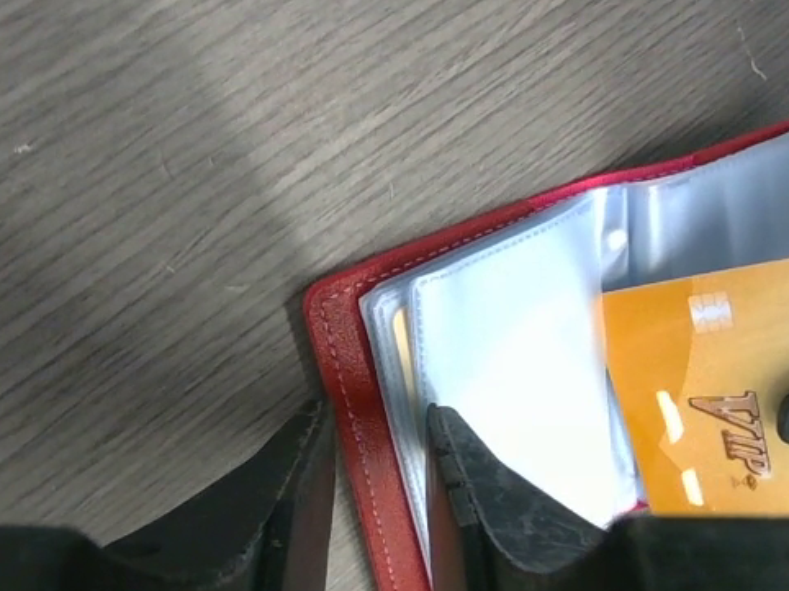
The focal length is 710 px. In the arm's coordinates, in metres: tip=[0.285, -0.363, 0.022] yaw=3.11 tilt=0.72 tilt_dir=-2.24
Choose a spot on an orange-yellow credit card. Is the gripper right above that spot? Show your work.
Orange-yellow credit card: at (717, 336)
Spot straight below the gripper: (364, 408)
Error right in the image: about 0.085 m
Error up in the image: about 0.010 m
Image right, in the arm's axes = (cos(yaw), sin(yaw)) = (cos(3.11), sin(3.11)) = (-1.000, 0.032)
Image up, in the arm's axes = (-sin(yaw), cos(yaw)) = (-0.032, -1.000)
Move = error right * image right + error up * image up = 0.085 * (-1.000, 0.032) + 0.010 * (-0.032, -1.000) = (-0.085, -0.007) m
Goal = tip + move = (0.285, -0.363) + (-0.085, -0.007) = (0.200, -0.370) m
Distance to move = sqrt((-0.085)^2 + (-0.007)^2) = 0.085 m
Lined up (within 0.02 m)? 0.085 >= 0.02, so no
